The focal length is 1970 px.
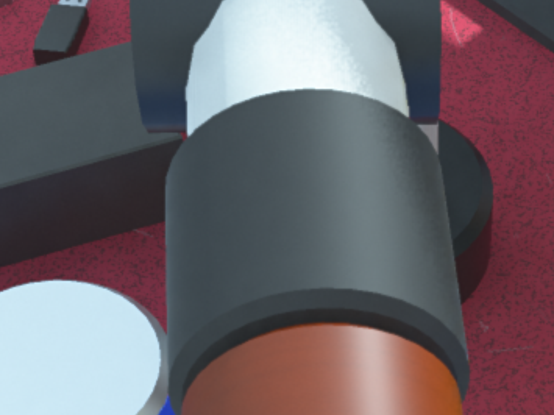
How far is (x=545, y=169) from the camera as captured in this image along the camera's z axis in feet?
2.471

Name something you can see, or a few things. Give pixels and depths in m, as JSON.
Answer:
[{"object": "block", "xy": [46, 158], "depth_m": 0.710}, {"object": "plug", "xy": [63, 28], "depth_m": 0.811}]

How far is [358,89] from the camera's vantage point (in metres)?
0.474

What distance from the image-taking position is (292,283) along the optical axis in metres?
0.419

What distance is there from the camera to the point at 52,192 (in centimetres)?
71.2

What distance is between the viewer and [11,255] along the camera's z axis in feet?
2.380
